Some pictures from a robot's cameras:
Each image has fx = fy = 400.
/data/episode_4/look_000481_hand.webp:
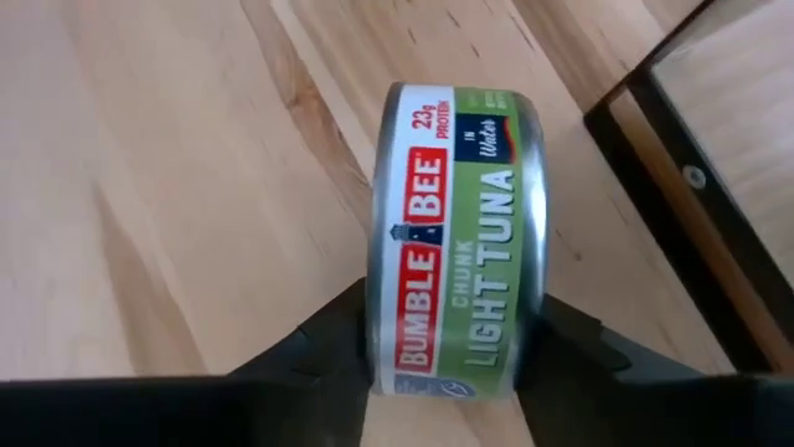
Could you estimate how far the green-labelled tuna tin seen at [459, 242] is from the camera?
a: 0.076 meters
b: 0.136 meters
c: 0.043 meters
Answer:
a
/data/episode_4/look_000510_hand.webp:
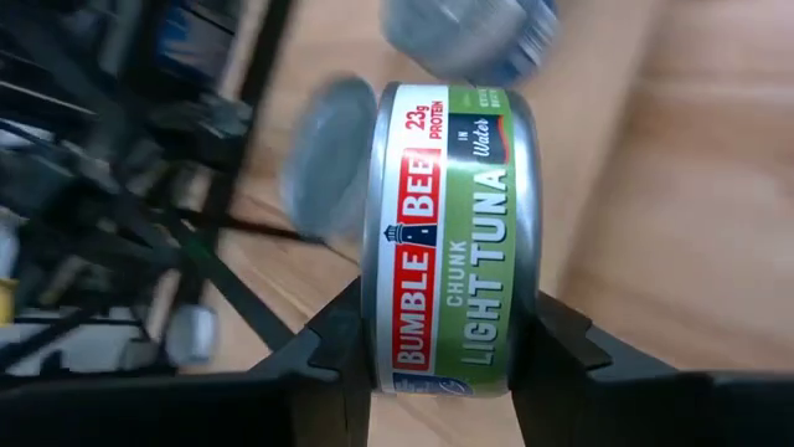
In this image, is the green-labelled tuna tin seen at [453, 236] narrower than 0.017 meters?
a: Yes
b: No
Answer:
b
